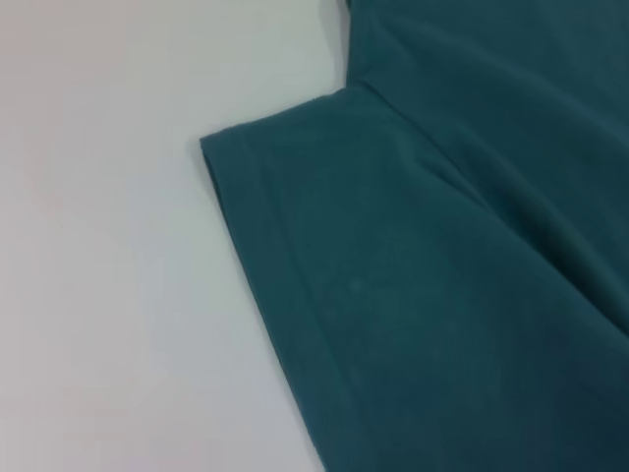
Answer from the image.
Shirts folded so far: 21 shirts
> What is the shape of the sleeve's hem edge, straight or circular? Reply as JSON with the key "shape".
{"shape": "straight"}
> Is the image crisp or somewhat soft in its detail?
The image is somewhat soft, with little fine detail visible in the fabric.
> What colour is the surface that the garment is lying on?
Pale greyish white
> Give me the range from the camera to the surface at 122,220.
Roughly 0.237 m from the viewpoint.
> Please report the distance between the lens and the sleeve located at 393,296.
I'd estimate 0.235 m.
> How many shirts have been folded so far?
So far, 21 shirts have been folded.
